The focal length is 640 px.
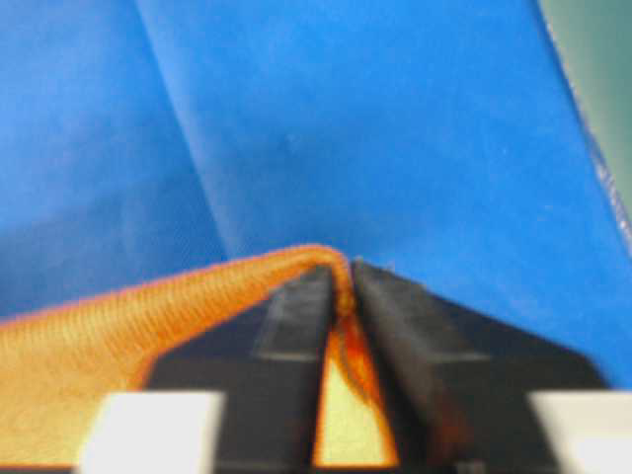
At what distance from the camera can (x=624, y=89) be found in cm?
29.1

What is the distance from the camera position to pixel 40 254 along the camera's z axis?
0.234 meters

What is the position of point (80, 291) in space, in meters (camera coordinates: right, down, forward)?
(-0.084, 0.017, 0.233)

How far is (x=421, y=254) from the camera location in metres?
0.257

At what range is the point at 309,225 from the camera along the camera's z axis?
25.3cm

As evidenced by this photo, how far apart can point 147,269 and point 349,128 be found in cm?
9.8

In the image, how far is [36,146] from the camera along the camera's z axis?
0.243m

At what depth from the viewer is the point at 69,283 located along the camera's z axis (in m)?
0.233

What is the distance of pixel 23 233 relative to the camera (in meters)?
0.235

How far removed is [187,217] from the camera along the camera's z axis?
246 mm

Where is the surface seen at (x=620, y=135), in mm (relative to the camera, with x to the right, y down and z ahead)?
(137, -49, 284)

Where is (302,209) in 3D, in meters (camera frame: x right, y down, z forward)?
(-0.004, -0.014, 0.253)

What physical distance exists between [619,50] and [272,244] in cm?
18.6

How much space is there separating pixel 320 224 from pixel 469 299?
0.220 ft

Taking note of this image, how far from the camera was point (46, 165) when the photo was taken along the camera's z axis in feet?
0.794
